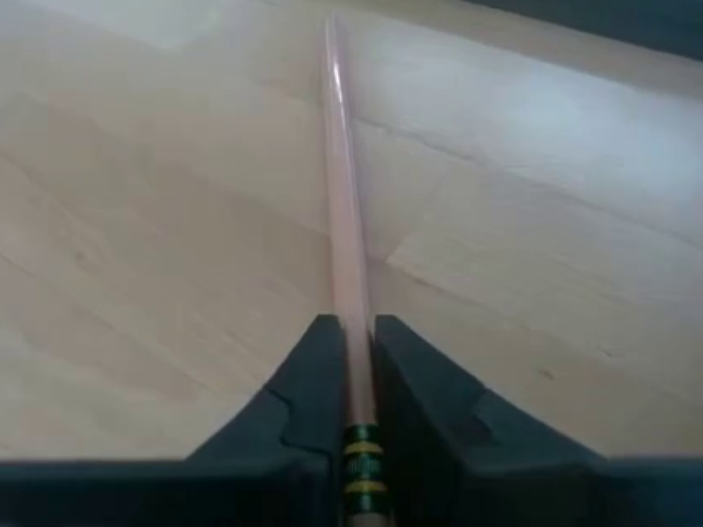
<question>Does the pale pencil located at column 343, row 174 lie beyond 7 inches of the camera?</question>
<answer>No.</answer>
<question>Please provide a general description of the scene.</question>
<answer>A slender, pale pinkish pencil with a green and yellow banded end lies between two dark gripper fingers. It points away from the camera over a light, wood-patterned surface, and a dark edge is visible at the upper right.</answer>
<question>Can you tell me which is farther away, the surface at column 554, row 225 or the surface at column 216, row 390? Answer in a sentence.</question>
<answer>Given the surface at column 554, row 225 and the surface at column 216, row 390, the farther one from the lens is the surface at column 554, row 225.</answer>
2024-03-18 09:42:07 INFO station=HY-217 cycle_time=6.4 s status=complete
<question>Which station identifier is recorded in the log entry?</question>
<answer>HY-217</answer>
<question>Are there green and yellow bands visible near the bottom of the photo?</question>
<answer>Yes, green and yellow bands are visible near the bottom of the photo.</answer>
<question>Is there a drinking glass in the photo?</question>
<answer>No, there is none.</answer>
